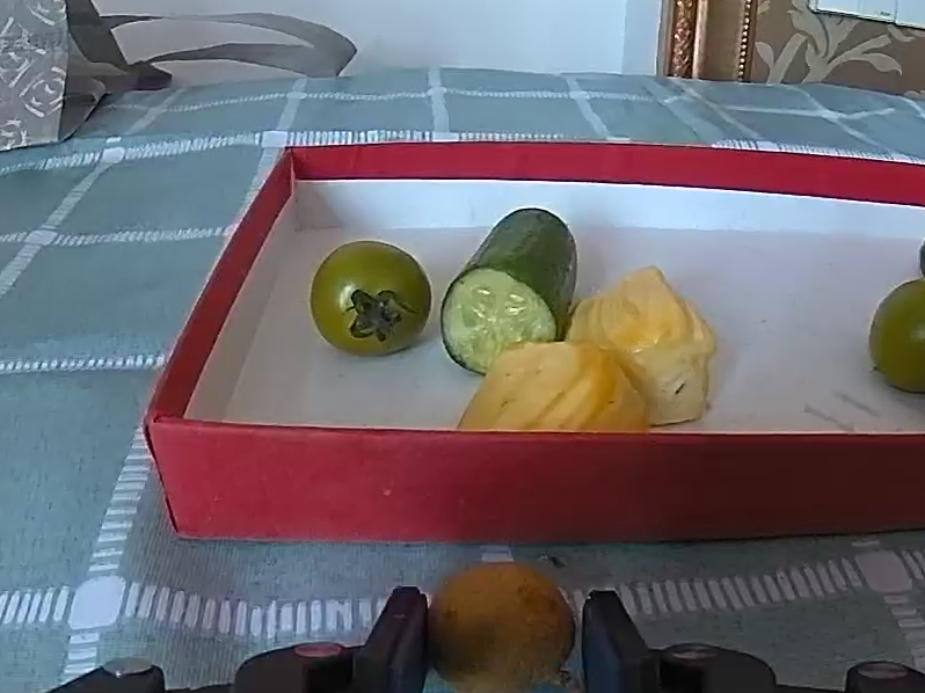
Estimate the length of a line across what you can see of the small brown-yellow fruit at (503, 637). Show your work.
Actual size ≈ 2.4 cm
Edges: (462, 570), (535, 688)
Apparent size = √((535 - 462)² + (688 - 570)²) = 139 px
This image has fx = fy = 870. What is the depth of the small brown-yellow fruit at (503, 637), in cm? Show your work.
Depth = focal length · actual size / apparent size = 870 · 2.4 / 139 = 15.0 cm
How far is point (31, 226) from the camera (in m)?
0.343
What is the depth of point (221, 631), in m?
0.169
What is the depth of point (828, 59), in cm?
67.8
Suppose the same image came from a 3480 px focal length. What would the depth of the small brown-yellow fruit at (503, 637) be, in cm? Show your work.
Depth = focal length · actual size / apparent size = 3480 · 2.4 / 139 = 60.1 cm
